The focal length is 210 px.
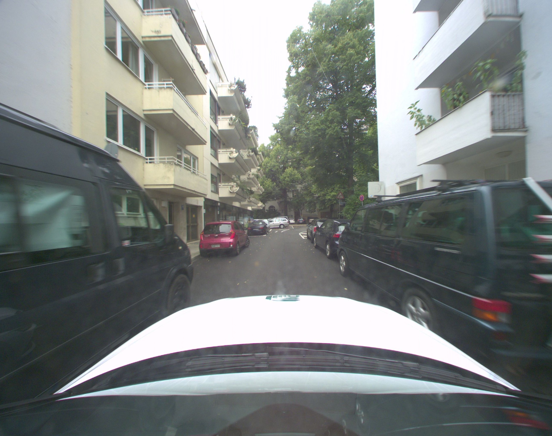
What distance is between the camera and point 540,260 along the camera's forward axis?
1.77 meters

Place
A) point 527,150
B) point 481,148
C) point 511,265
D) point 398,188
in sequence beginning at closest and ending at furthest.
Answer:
1. point 511,265
2. point 527,150
3. point 481,148
4. point 398,188

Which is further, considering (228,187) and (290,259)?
(228,187)

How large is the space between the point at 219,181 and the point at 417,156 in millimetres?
14855

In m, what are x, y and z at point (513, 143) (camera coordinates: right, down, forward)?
(5.79, -1.79, 5.12)

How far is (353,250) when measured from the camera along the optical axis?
4.64 metres

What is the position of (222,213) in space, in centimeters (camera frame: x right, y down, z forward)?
(-510, -31, 1849)

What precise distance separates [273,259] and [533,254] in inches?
246

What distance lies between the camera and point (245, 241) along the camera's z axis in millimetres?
10439

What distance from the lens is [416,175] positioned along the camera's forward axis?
847 centimetres

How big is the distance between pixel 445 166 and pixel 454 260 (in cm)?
665

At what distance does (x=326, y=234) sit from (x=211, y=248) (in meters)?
4.58

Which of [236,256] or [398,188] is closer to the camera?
[236,256]

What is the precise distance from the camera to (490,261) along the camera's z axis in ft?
5.95

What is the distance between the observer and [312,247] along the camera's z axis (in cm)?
1017

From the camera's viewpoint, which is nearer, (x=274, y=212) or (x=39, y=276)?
(x=39, y=276)

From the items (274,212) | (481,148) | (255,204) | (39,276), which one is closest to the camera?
(39,276)

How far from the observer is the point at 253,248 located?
416 inches

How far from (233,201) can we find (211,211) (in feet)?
18.8

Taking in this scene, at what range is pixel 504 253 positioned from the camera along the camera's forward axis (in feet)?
6.05

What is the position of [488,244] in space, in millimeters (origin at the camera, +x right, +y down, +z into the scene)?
(1828, 237, 1810)

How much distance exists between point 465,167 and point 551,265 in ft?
22.8

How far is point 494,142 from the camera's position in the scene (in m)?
5.17
